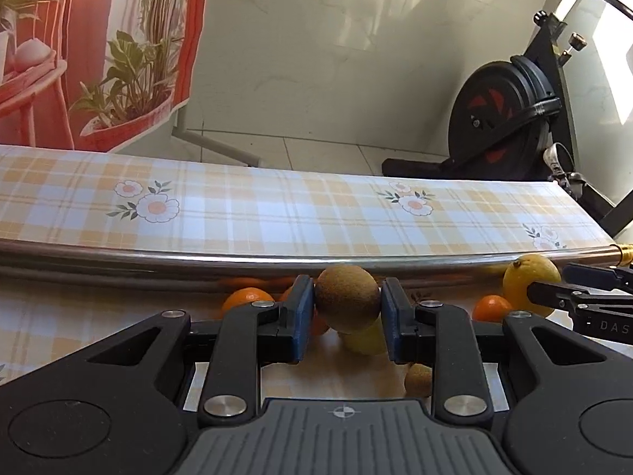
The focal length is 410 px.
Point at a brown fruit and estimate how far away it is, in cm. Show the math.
Location: (347, 292)
Edges: (347, 264), (347, 332)
Span in the image = 332 − 264 = 68 px
True span ≈ 2.5 cm
Distance = focal length × true span / span in the image = 410 × 2.5 / 68 = 15.1 cm
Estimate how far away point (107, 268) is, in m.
0.236
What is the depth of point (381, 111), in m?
1.540
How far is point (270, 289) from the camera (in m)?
0.274
